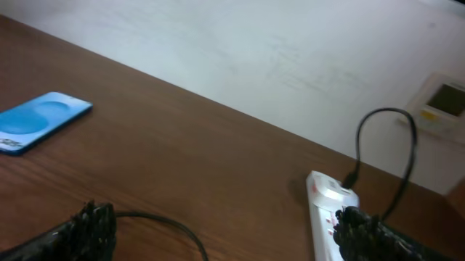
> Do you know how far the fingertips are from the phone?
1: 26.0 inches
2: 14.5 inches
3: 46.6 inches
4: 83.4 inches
2
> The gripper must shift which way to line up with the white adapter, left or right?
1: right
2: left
1
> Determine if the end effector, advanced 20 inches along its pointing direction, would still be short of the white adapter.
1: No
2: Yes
1
